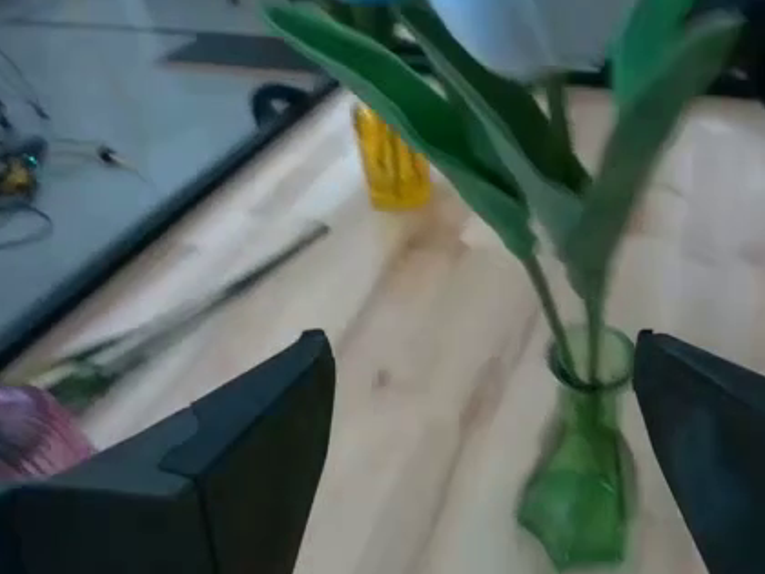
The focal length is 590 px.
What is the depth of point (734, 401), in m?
0.077
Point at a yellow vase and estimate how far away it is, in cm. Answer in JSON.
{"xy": [399, 183], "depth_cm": 54.3}
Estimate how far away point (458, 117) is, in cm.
16.3
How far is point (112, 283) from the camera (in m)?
0.509
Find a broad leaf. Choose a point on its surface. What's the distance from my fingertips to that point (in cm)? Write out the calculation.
Where the fingertips would meet: pixel (489, 356), depth ≈ 11.0 cm
Broad leaf: pixel (359, 62), depth ≈ 15.2 cm
Ahead = object depth - fingertip depth = 15.2 - 11.0 = 4.2 cm
Right of the fingertips ≈ -3.0 cm
Down from the fingertips ≈ -6.8 cm
Total distance = √(ahead² + right² + down²) = √(4.2² + (-3.0)² + (-6.8)²) = 8.5 cm
